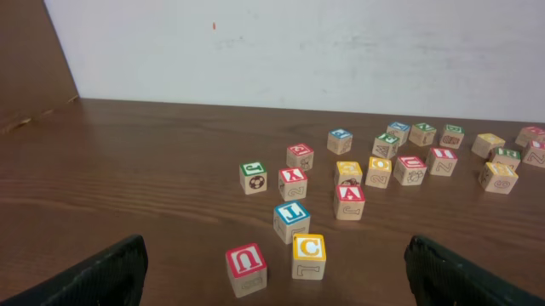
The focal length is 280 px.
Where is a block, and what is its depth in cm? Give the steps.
Pixel: (247, 264)
Endpoints: (228, 275), (265, 263)
Span in pixels = sqrt((265 - 228)^2 + (275 - 263)^2) = 39 px
True span ≈ 3.4 cm
Depth = focal length * true span / span in pixels = 280 * 3.4 / 39 = 24.4 cm
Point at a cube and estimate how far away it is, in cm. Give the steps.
Pixel: (290, 215)
Endpoints: (274, 229), (307, 211)
Span in pixels = sqrt((307 - 274)^2 + (229 - 211)^2) = 38 px
True span ≈ 4.3 cm
Depth = focal length * true span / span in pixels = 280 * 4.3 / 38 = 31.7 cm
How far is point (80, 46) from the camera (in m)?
0.602
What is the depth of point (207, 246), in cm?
29.6
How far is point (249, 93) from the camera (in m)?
0.615
